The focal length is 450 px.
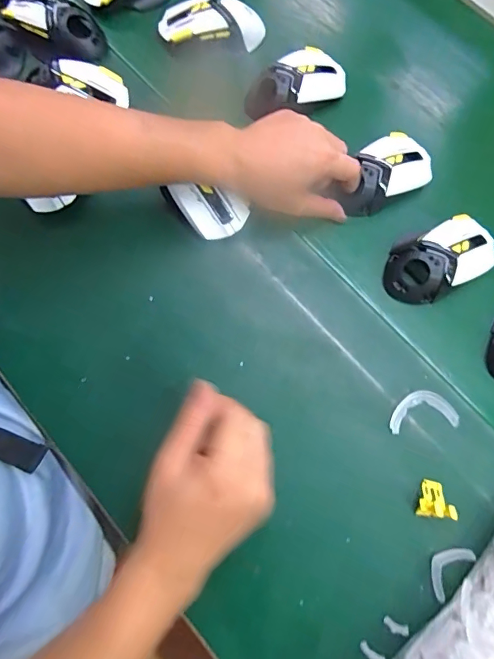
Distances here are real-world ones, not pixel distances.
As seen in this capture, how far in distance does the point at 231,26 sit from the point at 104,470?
48.9 centimetres

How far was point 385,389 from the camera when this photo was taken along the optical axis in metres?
0.418

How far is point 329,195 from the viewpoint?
0.445 meters

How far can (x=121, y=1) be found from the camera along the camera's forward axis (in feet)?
1.722

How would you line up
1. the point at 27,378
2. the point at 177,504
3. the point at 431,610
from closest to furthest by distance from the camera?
the point at 177,504
the point at 431,610
the point at 27,378

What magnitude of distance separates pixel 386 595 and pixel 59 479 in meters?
0.309

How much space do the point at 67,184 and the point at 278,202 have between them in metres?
0.180

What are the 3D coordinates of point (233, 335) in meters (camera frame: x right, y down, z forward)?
(-0.011, 0.003, 0.436)

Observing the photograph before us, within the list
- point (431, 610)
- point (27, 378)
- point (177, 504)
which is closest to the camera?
point (177, 504)

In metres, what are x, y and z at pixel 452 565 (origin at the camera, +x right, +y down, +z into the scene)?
(0.174, 0.197, 0.378)

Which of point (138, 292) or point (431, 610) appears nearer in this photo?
point (431, 610)

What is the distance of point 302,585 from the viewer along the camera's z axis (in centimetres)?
38.6

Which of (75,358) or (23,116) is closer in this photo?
(23,116)

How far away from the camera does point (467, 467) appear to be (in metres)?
0.396

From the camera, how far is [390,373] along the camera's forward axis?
1.383 feet

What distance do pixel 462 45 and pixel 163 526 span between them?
0.622 metres

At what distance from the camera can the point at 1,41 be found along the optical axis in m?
0.493

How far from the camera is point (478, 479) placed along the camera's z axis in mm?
394

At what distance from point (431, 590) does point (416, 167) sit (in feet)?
1.295

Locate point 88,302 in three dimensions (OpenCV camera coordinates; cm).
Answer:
(-15.4, -2.9, 45.4)

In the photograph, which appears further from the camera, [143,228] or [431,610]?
[143,228]

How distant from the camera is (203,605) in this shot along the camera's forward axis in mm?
386

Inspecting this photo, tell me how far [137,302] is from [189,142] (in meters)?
0.162
